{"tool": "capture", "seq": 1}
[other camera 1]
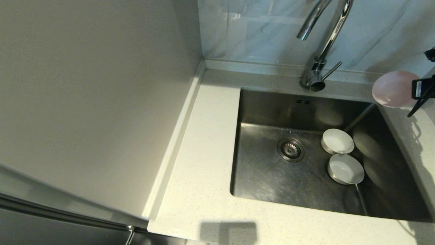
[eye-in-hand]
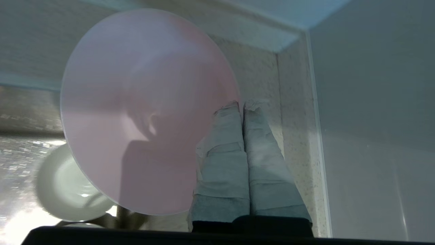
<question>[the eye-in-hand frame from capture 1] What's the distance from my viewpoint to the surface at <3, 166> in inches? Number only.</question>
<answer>13.1</answer>
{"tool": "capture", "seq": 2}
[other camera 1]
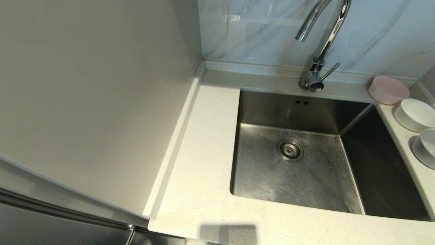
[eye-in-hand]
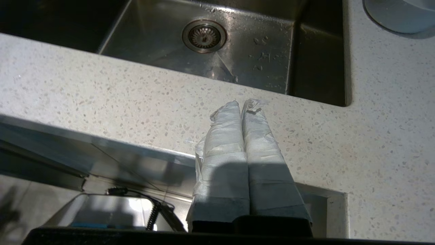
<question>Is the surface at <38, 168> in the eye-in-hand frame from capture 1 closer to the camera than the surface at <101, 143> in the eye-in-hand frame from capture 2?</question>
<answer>no</answer>
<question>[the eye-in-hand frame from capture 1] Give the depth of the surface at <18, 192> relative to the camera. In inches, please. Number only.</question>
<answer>13.1</answer>
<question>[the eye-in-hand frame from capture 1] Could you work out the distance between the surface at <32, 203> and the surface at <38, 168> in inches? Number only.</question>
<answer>2.1</answer>
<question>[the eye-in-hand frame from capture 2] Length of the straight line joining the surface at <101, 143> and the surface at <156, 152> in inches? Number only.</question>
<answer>2.9</answer>
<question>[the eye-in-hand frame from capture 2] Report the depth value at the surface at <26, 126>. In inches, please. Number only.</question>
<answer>10.5</answer>
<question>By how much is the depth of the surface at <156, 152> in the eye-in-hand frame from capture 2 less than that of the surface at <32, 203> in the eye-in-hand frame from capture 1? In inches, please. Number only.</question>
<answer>3.8</answer>
